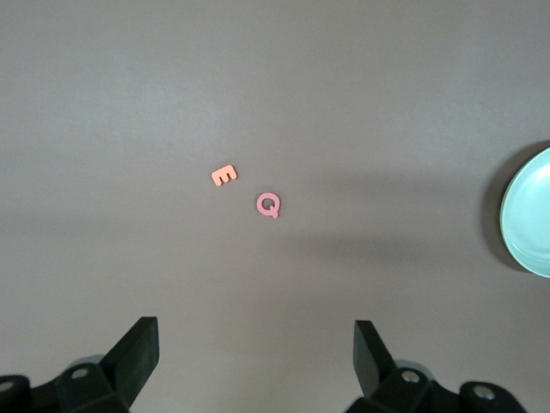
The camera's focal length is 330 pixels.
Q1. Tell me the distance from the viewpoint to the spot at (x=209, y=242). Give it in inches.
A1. 19.3

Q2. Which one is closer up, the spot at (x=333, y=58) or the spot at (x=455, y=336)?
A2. spot at (x=333, y=58)

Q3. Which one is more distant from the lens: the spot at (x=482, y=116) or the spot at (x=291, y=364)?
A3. spot at (x=291, y=364)

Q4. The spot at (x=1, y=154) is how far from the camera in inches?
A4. 18.3

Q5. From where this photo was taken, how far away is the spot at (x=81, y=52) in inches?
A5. 17.3

